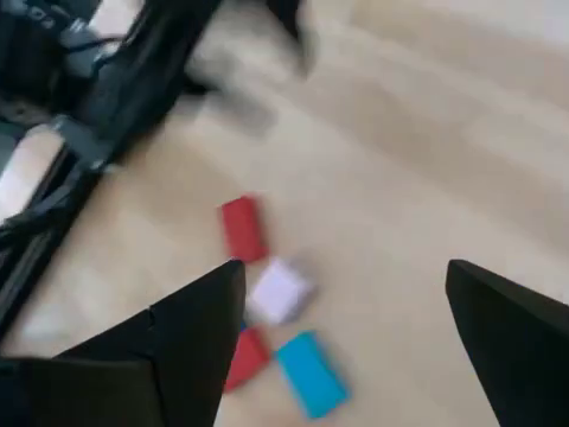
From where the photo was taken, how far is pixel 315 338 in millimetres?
333

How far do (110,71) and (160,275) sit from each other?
25.0cm

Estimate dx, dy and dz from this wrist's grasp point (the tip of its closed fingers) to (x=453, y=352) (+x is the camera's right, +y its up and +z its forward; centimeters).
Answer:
(10.9, -8.8, 17.3)

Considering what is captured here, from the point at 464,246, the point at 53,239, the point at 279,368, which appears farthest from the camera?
the point at 53,239

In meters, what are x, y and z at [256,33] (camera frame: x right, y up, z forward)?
(-0.030, 0.199, 0.427)

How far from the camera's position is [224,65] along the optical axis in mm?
442

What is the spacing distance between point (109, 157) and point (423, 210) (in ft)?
1.207

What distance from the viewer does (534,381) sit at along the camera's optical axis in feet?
0.224

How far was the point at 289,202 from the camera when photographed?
37.1 centimetres

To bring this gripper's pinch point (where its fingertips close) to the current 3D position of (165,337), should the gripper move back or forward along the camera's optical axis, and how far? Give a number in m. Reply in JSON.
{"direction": "back", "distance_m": 0.042}

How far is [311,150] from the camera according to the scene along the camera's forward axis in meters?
0.370

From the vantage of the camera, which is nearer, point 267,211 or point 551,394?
point 551,394

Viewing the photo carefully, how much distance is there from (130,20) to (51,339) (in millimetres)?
423

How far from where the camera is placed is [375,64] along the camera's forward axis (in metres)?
0.353

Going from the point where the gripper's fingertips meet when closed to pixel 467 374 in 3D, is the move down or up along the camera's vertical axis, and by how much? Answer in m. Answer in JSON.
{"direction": "down", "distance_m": 0.101}

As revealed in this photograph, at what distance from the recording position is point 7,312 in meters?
0.520

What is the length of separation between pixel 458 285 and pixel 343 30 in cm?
34.4

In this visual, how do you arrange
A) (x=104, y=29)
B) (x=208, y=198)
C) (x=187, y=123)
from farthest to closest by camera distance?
(x=104, y=29), (x=187, y=123), (x=208, y=198)

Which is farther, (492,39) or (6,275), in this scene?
(6,275)

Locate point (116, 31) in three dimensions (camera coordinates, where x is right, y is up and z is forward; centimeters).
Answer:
(-22.8, 24.9, 54.1)

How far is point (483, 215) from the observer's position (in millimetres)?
288

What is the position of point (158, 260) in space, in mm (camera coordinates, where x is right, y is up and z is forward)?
(-137, -51, 435)

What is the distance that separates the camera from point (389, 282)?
0.313 m

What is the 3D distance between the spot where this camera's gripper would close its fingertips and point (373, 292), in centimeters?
22.2

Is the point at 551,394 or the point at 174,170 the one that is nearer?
the point at 551,394

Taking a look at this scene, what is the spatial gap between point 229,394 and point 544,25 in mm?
418

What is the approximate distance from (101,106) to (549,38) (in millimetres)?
454
